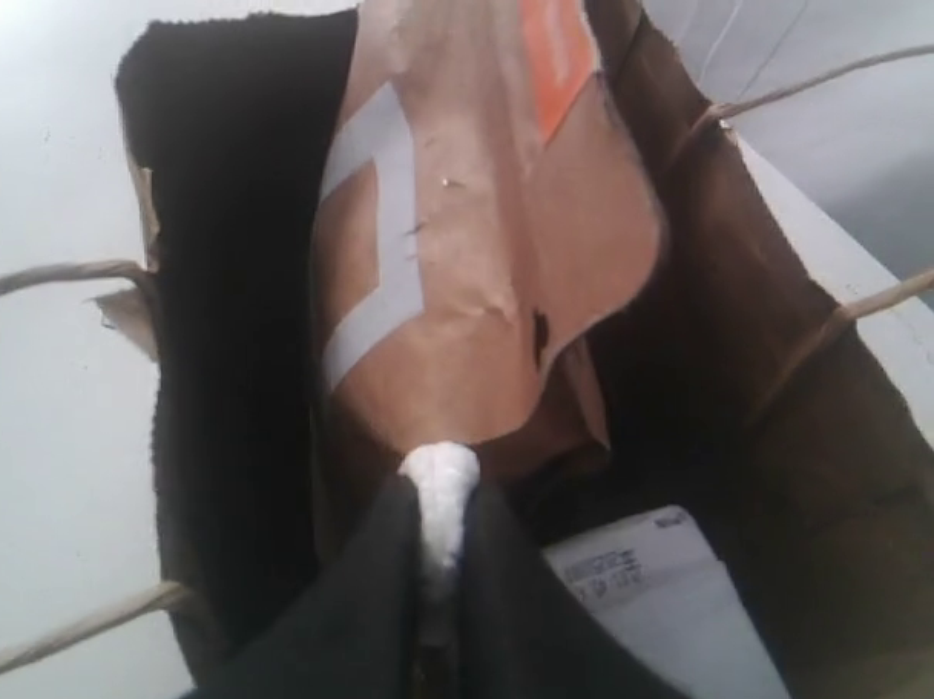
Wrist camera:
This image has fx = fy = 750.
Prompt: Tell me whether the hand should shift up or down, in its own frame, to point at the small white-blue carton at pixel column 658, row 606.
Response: Down.

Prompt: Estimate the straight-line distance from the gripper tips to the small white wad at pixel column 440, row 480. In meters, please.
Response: 0.013m.

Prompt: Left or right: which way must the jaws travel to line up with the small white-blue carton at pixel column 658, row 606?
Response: Right.

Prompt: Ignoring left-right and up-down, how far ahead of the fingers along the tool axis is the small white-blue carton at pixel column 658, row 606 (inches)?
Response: 0.5in.

